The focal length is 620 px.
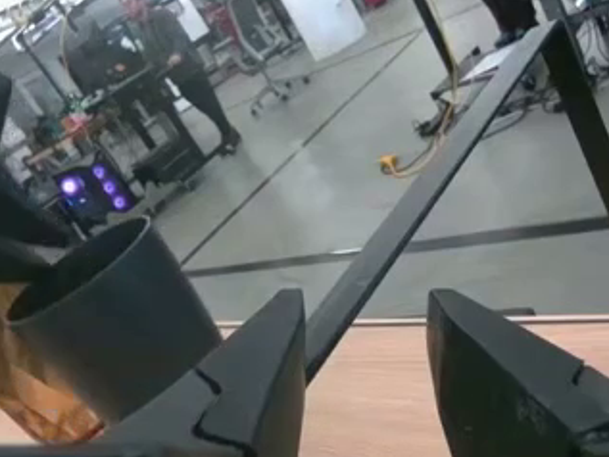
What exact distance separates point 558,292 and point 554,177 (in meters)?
0.64

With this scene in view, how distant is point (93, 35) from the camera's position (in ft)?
14.72

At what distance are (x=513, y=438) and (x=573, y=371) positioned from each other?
0.01 meters

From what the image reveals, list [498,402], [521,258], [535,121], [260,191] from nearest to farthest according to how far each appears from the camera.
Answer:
[498,402]
[521,258]
[535,121]
[260,191]

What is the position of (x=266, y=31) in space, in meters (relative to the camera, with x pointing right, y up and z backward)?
(-0.308, 1.574, -4.923)

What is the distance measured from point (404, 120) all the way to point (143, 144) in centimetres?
208.1

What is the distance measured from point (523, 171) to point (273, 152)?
217.1 cm

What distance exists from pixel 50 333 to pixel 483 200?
2169 mm

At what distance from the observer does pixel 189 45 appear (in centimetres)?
467.0

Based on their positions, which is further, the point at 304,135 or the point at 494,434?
the point at 304,135

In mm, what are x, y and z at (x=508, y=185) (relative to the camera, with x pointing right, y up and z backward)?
(744, 160, -2276)

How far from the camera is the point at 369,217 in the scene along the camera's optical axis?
2.69 metres

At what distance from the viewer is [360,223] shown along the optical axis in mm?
2675

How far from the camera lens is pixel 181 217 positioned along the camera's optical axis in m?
4.05

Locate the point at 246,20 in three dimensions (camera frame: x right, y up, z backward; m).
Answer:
(-0.459, 1.661, -4.903)

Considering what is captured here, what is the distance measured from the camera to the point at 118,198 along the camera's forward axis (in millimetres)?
4522

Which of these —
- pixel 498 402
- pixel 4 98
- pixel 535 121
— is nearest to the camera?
pixel 498 402

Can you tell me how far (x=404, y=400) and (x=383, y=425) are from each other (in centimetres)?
1.7

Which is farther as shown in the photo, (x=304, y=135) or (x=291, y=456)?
(x=304, y=135)

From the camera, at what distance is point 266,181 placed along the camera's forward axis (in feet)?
12.71

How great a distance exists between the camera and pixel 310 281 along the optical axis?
8.122 feet

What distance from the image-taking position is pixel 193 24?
15.710 feet
